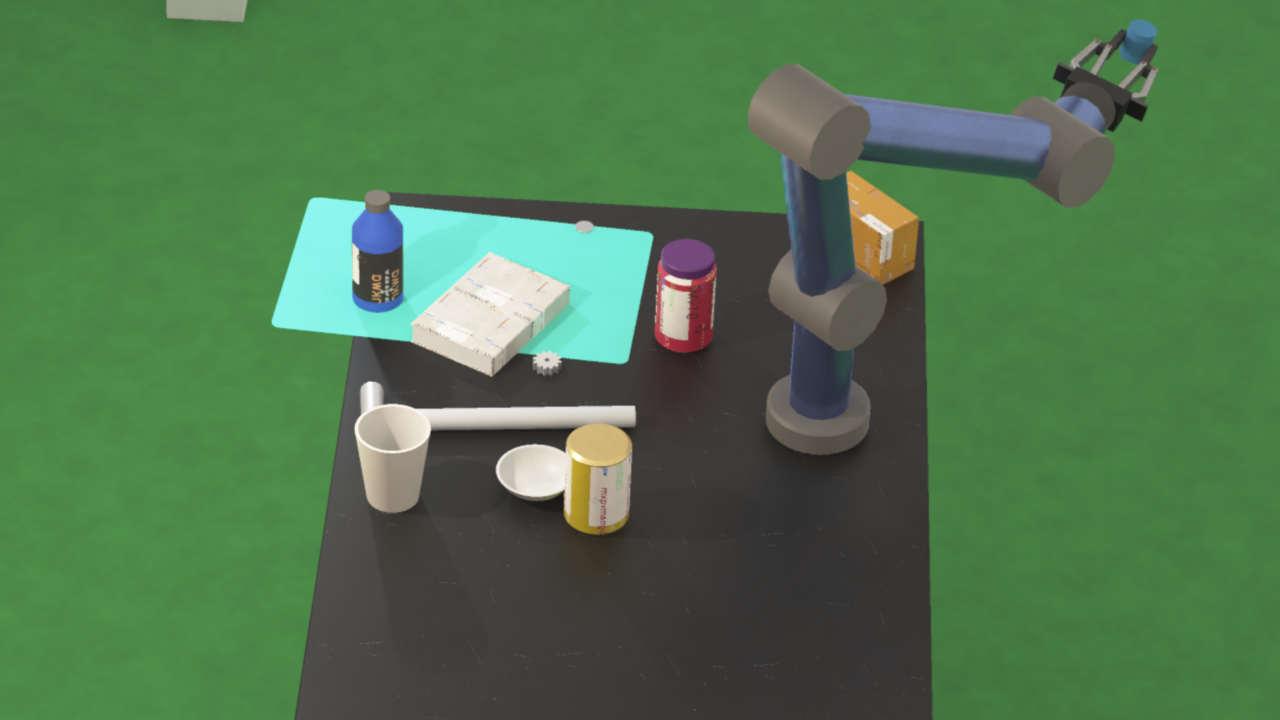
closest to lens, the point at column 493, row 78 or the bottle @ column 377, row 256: bottle @ column 377, row 256
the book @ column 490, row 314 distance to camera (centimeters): 502
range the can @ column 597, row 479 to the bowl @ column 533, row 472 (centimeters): 15
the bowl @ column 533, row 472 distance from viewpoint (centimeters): 483
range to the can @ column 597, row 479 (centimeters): 470
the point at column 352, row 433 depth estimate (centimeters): 488
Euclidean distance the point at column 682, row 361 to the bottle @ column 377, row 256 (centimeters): 39
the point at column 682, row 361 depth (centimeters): 501
